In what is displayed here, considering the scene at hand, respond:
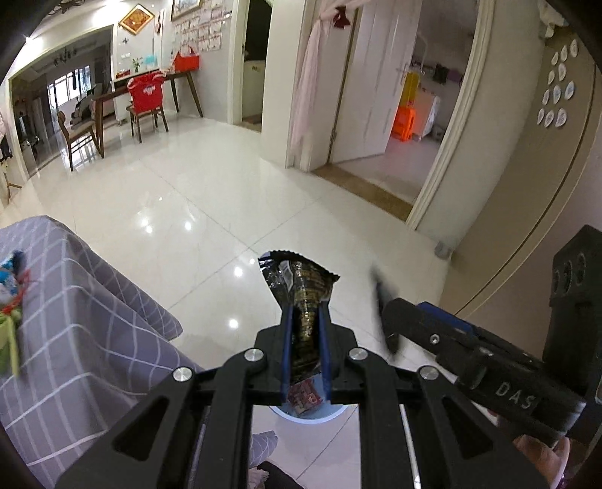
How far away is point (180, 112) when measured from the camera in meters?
2.72

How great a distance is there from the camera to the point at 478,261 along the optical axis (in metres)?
0.77

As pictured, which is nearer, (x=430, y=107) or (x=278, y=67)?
(x=278, y=67)

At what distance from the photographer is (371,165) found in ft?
6.45

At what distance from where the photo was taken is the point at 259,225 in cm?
122.6

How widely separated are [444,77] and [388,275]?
12.756ft

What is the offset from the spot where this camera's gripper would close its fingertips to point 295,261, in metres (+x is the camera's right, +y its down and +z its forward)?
(-0.005, -0.029, 0.004)

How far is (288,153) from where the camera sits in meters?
1.59

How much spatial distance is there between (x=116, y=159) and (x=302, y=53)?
2.04 meters

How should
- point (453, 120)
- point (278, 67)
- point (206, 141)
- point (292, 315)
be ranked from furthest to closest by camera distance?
point (206, 141)
point (278, 67)
point (453, 120)
point (292, 315)

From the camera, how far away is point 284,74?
3.888 ft

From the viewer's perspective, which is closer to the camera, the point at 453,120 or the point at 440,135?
the point at 453,120

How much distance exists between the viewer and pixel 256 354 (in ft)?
0.24

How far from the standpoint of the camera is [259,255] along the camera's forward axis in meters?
1.08

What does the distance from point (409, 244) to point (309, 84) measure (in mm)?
1160

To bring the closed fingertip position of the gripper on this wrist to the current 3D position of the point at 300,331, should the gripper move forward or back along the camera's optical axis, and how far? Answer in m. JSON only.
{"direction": "back", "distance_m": 0.023}

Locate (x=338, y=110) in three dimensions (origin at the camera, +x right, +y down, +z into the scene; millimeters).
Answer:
(264, -1061, 1489)

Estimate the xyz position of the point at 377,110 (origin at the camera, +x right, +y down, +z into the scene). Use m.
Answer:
(0.651, -1.254, 1.698)

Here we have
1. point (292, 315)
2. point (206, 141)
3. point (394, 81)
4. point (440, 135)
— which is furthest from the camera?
point (440, 135)

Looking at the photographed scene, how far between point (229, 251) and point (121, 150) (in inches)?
85.38

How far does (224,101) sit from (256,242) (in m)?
2.11

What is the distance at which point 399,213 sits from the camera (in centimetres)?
148.8

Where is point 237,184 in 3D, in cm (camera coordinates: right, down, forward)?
(-44.1, -45.7, 147.4)

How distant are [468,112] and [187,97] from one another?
330.6cm

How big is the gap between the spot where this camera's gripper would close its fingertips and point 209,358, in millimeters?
770

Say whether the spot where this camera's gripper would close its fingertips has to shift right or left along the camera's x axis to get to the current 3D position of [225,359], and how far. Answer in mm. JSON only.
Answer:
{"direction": "left", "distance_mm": 280}
